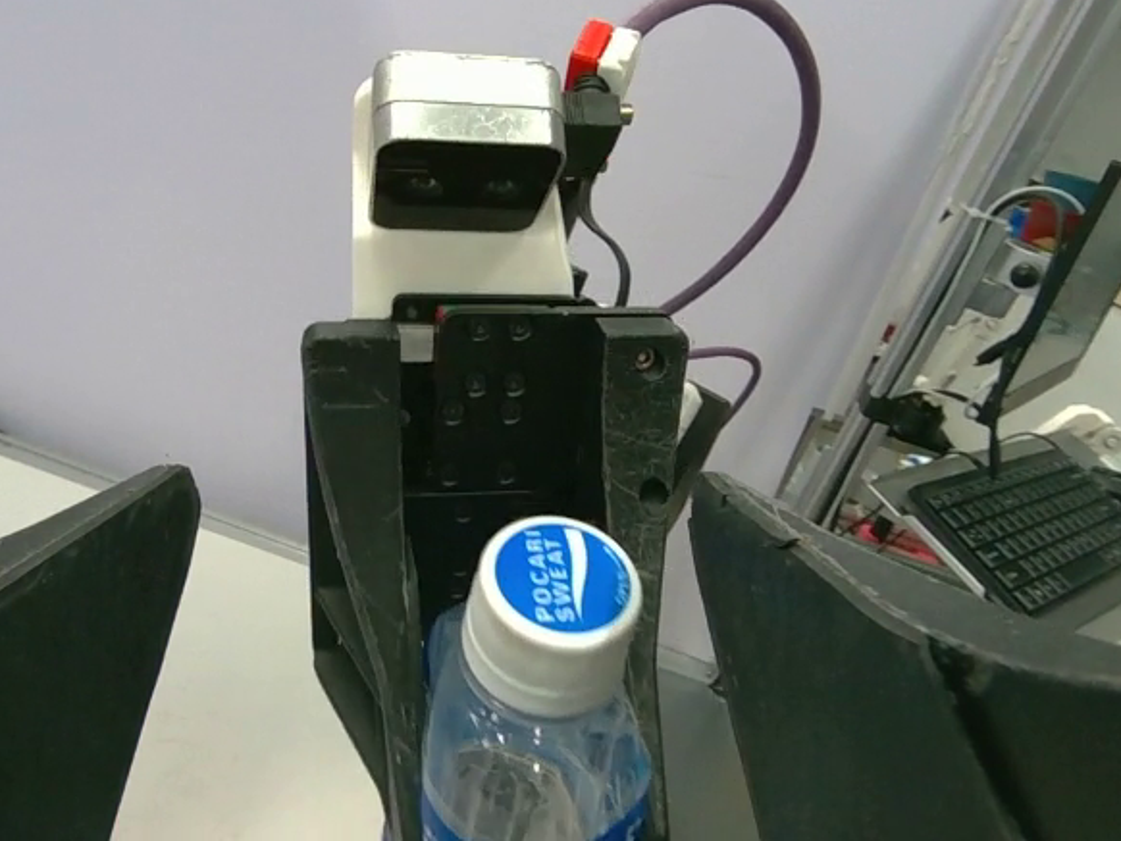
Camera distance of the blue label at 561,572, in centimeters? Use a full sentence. From where the picture was taken, the blue label at 561,572 is about 15 cm away.
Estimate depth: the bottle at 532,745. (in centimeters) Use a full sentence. The depth of the bottle at 532,745 is 15 cm.
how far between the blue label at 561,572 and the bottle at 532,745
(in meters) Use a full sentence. A straight line from the blue label at 561,572 to the bottle at 532,745 would be 0.03 m long.
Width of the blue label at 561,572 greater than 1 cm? yep
